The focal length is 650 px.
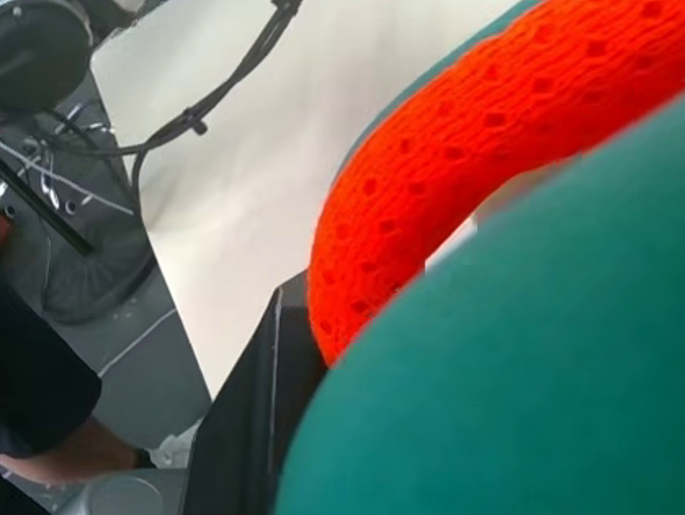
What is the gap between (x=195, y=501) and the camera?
0.066 metres

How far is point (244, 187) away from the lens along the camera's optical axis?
0.450 metres

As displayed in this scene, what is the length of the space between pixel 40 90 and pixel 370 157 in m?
0.323

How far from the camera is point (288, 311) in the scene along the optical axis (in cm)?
7.3

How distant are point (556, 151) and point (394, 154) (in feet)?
0.051

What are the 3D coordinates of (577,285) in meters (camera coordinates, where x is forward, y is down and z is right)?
(0.052, 0.002, 0.018)

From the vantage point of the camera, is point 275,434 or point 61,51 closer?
point 275,434

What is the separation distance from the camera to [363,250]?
64 millimetres

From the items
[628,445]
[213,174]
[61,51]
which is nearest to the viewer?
[628,445]

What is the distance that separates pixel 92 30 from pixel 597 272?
339mm

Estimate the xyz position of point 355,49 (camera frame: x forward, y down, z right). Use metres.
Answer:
(0.498, -0.162, 0.010)

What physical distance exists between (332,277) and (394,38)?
45.4 centimetres

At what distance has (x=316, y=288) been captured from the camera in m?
0.069

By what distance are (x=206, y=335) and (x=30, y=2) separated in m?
0.195

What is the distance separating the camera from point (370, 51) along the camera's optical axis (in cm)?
48.8

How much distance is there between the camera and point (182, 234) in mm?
442

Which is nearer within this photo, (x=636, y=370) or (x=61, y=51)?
(x=636, y=370)

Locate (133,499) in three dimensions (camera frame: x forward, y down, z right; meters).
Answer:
(0.466, 0.176, -0.153)

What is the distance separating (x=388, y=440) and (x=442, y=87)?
0.032 m

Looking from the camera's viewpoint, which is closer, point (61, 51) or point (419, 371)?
point (419, 371)

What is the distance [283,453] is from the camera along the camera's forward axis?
6.5 cm

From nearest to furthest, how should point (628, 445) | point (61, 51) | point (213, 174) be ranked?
point (628, 445), point (61, 51), point (213, 174)

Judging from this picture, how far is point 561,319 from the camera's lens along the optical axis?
0.051 m
